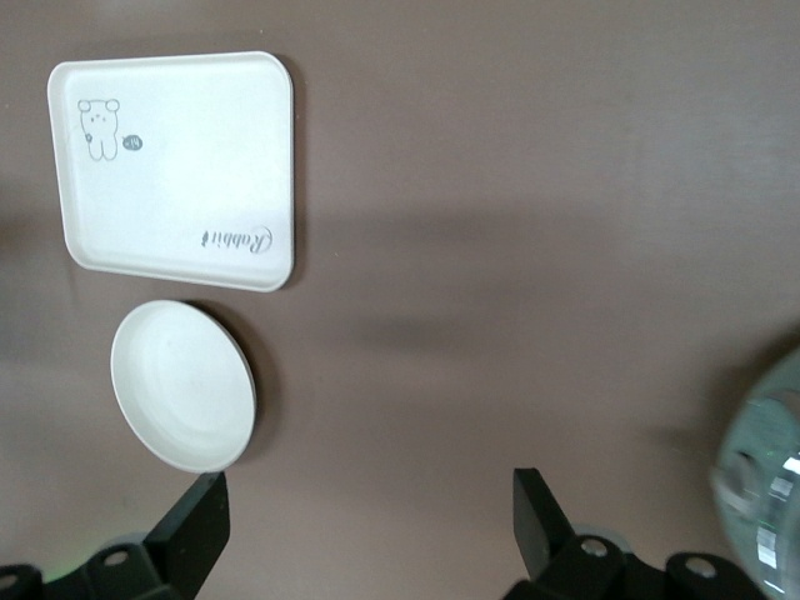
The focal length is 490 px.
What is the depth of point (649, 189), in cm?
35.6
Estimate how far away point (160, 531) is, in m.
0.12
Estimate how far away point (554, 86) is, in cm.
36.3
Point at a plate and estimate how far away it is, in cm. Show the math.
Pixel: (184, 390)
Edges: (144, 305), (224, 466)
Size in the image = √((224 - 144)² + (466 - 305)²) = 180 px
True size ≈ 20.2 cm
Distance = focal length · true size / size in the image = 490 · 20.2 / 180 = 55.0 cm
